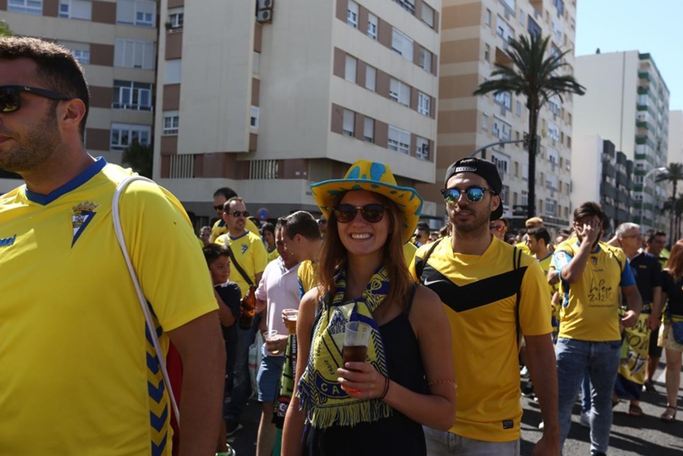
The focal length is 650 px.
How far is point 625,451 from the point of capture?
20.4 feet

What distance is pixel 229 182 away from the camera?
108 feet

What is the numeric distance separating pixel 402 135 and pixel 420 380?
116ft

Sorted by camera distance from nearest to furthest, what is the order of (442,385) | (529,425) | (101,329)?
(101,329) → (442,385) → (529,425)

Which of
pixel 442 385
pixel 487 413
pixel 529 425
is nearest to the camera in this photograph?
pixel 442 385

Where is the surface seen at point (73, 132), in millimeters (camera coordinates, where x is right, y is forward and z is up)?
(-892, 2140, 320)

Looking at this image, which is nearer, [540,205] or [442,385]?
[442,385]

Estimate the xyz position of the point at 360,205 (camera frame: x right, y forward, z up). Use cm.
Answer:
(8, 270, 9)

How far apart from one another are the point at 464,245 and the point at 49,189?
2.13 m

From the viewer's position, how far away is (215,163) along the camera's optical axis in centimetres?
3301

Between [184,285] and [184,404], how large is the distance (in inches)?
13.8

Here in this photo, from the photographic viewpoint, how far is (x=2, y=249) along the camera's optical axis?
6.70 feet

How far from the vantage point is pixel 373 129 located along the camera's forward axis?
34407 millimetres

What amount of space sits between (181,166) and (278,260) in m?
30.2

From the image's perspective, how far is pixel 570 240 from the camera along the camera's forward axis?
584 centimetres

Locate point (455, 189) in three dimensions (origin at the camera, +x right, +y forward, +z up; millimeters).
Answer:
(612, 3457, 208)

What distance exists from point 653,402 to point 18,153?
852cm

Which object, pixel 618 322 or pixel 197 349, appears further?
pixel 618 322

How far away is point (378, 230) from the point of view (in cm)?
268

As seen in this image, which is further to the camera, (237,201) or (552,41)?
(552,41)

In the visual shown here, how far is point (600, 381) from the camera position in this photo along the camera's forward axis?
17.0ft

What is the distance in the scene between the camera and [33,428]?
6.27ft

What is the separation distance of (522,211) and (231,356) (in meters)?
29.5
